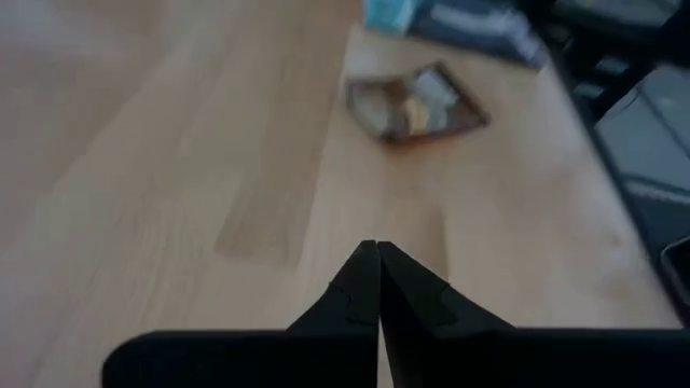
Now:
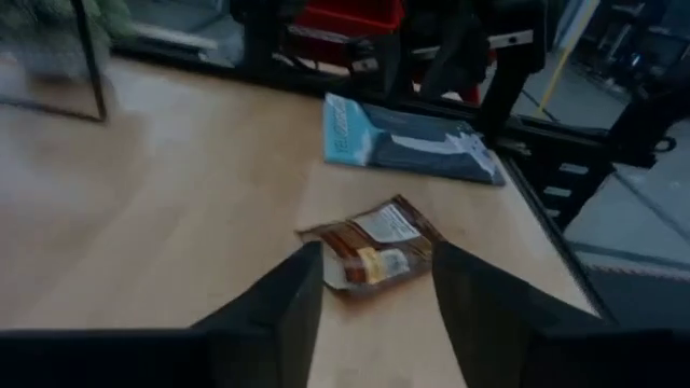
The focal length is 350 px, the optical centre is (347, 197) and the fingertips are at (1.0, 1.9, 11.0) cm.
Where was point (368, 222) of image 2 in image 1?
[410, 82]
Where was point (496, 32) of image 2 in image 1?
out of view
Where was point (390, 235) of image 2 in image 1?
[430, 98]
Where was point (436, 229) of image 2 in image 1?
[472, 98]
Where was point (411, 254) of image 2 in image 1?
[450, 115]
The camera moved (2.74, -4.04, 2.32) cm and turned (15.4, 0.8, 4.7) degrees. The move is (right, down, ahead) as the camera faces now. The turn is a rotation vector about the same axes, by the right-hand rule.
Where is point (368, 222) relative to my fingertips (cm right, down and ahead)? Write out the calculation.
Match in image 1: (410, 82)
Lens distortion: small
Corrected for the turn = (410, 82) rotated by (-15.4, -0.8, -4.7) degrees = (397, 176)
Disparity in y = 176 - 222 = -46 px
Pixels from centre = 176 - 197 = -21 px
Depth = (focal length × move down - pixels from centre × move ahead) / disparity = (350 × (-4.04) - (-21) × 2.32) / (-46) = (-1414 - (-48.72)) / (-46) = -1365.28 / (-46) = 29.7 cm
Right of the camera = (x - centre x) × depth / focal length = (368 - 347) × 29.7 / 350 = 1.8 cm
Down from the camera = (y - centre y) × depth / focal length = (222 - 197) × 29.7 / 350 = 2.1 cm
From the fingertips = (right, down, depth) - fingertips = (1.8, 2.1, 29.7) - (1.0, 1.9, 11.0) = (0.8, 0.2, 18.7) cm
Between the fingers? no
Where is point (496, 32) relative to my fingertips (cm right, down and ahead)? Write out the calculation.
Match in image 1: out of view, so can't triangulate
Depth ≈ 29.4 cm
Right of the camera ≈ 12.6 cm
Down from the camera ≈ -14.0 cm
From the fingertips = (right, down, depth) - fingertips = (12.6, -14.0, 29.4) - (1.0, 1.9, 11.0) = (11.6, -15.9, 18.4) cm
Between the fingers? no
